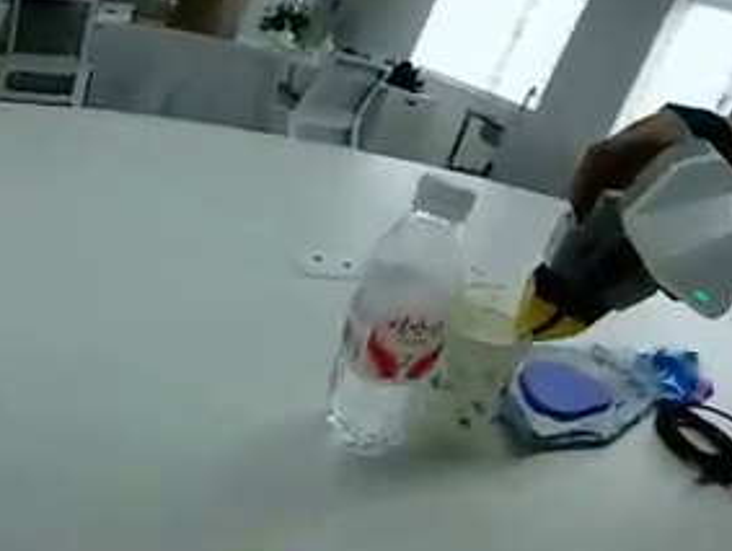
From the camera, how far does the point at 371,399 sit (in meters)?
0.318

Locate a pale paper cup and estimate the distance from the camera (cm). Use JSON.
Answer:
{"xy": [477, 350], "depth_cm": 33.4}

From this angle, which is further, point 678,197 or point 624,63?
point 624,63

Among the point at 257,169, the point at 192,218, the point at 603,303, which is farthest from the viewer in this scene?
the point at 257,169

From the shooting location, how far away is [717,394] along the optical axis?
1.904ft

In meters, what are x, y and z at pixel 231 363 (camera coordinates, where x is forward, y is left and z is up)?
(0.388, 0.101, -0.060)

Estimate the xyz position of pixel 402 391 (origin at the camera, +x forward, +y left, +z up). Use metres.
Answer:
(0.317, -0.020, -0.068)

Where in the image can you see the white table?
[42, 394]

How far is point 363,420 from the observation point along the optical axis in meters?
0.327

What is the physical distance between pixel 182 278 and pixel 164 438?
20.1 centimetres

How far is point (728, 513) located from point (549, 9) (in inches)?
151.65

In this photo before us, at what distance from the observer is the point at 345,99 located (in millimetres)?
2707

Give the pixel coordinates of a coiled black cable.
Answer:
[704,441]

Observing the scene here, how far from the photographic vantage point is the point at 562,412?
0.426m

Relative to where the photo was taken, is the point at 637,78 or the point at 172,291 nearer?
the point at 172,291

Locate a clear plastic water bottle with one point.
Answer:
[399,324]

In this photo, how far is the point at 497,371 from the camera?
0.339 metres

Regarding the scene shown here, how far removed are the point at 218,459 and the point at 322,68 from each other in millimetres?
2434

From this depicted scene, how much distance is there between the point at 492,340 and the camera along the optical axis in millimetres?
345

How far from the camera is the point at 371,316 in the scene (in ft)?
0.990

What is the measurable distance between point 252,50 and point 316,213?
0.640 meters
